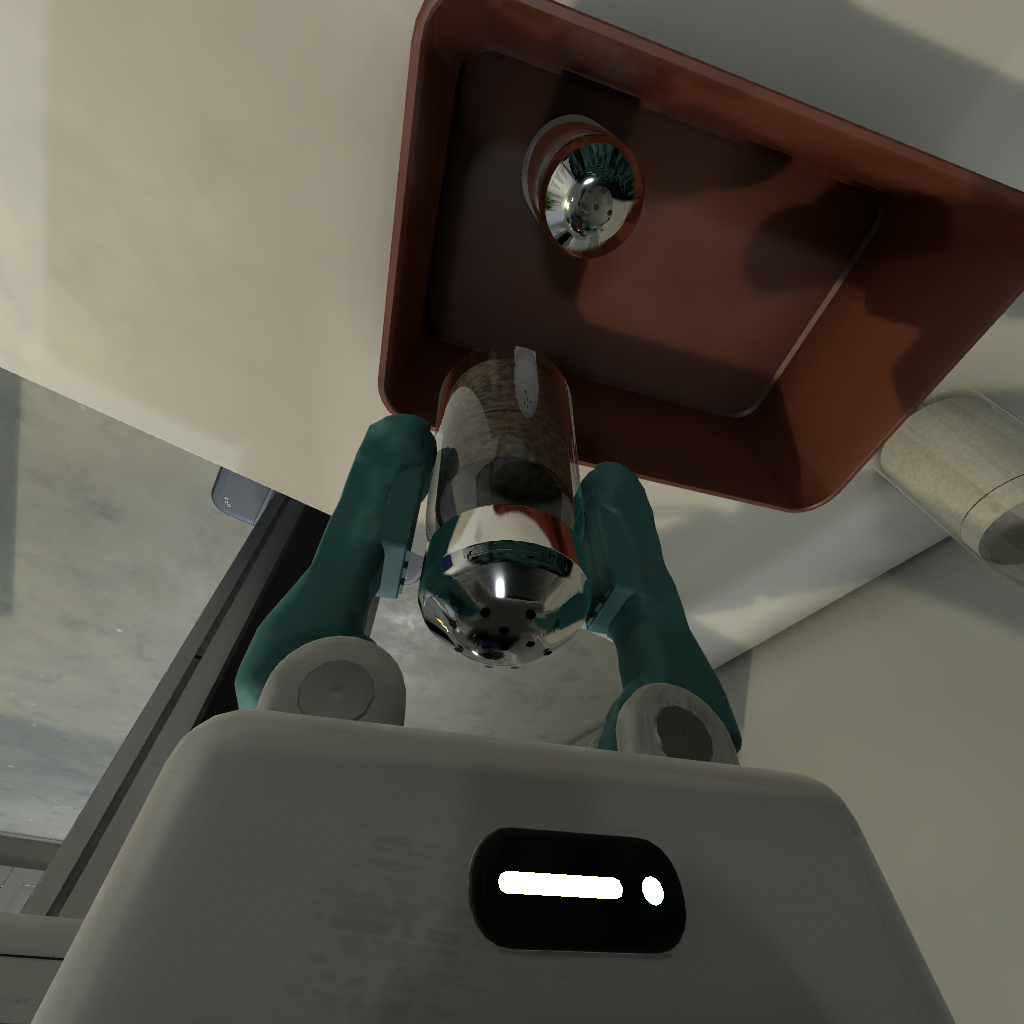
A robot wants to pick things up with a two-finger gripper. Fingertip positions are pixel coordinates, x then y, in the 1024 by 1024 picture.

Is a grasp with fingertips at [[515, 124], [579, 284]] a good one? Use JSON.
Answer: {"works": true}

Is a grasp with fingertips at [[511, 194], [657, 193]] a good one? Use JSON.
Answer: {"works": true}

